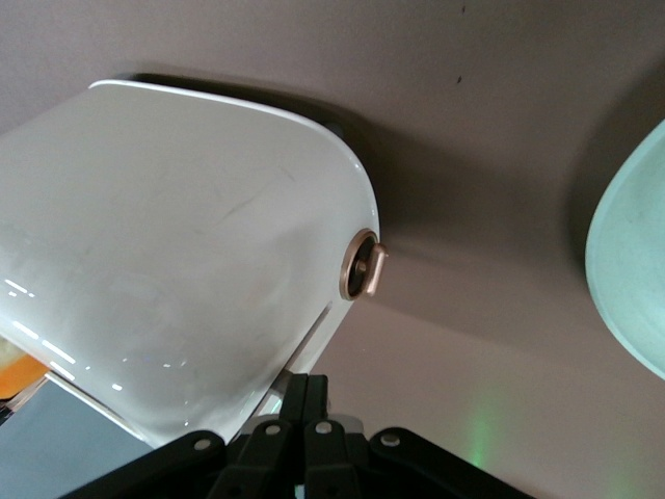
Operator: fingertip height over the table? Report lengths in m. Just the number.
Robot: 0.119
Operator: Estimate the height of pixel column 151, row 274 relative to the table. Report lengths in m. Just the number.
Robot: 0.124
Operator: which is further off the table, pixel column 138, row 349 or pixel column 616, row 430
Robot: pixel column 138, row 349
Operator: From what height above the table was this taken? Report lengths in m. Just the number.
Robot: 0.170
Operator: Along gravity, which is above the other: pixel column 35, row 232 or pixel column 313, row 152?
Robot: pixel column 35, row 232
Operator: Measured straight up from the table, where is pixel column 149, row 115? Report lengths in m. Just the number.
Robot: 0.046
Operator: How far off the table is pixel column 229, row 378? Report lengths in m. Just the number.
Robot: 0.134
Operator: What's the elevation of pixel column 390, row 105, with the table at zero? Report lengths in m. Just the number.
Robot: 0.000
